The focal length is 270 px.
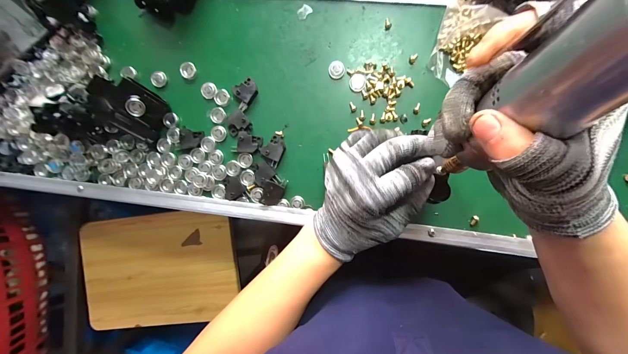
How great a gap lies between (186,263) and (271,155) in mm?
419

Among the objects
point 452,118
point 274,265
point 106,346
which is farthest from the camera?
point 106,346

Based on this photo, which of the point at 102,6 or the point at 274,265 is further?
the point at 102,6

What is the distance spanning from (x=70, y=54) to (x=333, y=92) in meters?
0.329

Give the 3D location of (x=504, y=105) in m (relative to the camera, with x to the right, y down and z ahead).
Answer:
(0.093, -0.035, 0.133)

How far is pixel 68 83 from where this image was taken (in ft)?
1.097

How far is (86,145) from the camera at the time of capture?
0.334 metres

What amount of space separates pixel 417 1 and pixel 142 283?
709 millimetres

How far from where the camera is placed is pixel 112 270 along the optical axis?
0.574m

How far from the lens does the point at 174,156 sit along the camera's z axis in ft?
1.103

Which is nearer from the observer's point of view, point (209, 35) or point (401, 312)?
point (401, 312)

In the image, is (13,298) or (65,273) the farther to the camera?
(65,273)

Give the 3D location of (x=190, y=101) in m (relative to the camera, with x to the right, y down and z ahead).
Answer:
(-0.150, -0.091, 0.332)

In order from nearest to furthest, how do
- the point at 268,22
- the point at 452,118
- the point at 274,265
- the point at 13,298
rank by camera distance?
the point at 452,118
the point at 274,265
the point at 268,22
the point at 13,298

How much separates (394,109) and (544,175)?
0.669 feet

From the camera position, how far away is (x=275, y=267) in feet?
0.937

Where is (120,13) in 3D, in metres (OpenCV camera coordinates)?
(-0.244, -0.206, 0.345)

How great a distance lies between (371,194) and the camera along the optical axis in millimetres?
216

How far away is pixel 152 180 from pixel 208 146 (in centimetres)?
7.9

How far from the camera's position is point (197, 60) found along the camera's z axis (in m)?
0.335

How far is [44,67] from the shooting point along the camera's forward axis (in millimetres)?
342

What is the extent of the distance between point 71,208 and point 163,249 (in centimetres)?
21.6

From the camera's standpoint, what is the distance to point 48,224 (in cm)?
62.3
